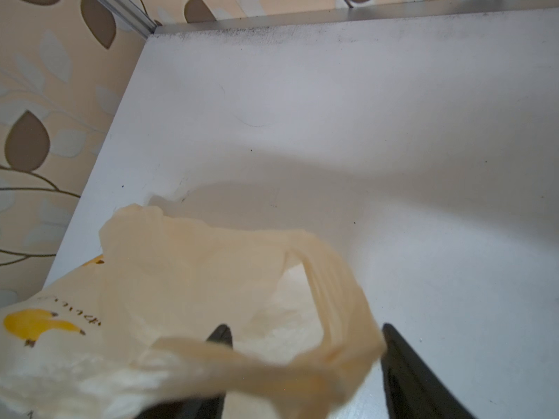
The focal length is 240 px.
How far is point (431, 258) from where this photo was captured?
186 millimetres

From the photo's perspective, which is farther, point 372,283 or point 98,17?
point 98,17

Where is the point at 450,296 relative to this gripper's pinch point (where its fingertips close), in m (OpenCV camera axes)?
(0.127, 0.017, 0.080)

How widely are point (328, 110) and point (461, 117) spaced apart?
13.3 cm

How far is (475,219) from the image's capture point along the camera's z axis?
175 mm

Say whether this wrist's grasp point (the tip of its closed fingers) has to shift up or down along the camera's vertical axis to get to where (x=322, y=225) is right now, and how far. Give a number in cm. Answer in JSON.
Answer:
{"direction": "up", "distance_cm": 3.3}

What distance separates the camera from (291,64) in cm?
31.5

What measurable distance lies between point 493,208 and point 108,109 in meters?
0.76

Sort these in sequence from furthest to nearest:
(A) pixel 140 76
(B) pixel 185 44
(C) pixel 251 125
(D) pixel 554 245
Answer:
(A) pixel 140 76, (B) pixel 185 44, (C) pixel 251 125, (D) pixel 554 245

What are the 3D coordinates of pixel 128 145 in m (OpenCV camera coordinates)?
(-0.292, -0.118, 0.494)

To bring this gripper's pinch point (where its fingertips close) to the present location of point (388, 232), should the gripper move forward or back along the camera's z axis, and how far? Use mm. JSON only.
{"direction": "forward", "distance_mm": 113}

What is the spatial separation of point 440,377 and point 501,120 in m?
0.20

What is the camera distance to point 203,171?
0.36 metres

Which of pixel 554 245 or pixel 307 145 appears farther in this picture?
pixel 307 145

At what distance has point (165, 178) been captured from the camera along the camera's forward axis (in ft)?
1.34

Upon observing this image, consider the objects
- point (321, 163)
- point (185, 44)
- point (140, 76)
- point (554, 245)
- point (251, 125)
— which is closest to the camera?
point (554, 245)

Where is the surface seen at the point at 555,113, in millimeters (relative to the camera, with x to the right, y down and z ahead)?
(217, -71, 158)

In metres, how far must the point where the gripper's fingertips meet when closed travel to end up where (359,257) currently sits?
0.14

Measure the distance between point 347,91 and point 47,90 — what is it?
2.013 ft

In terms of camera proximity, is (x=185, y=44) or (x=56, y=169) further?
(x=56, y=169)

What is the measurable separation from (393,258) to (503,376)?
4.04 inches

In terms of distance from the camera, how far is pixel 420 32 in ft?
0.75

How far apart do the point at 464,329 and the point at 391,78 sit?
0.753ft

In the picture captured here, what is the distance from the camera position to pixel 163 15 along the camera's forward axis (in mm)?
522

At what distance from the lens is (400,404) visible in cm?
5.9

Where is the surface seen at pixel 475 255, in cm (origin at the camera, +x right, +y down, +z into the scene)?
(15.6, 3.4, 17.0)

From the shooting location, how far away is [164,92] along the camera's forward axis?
0.47 metres
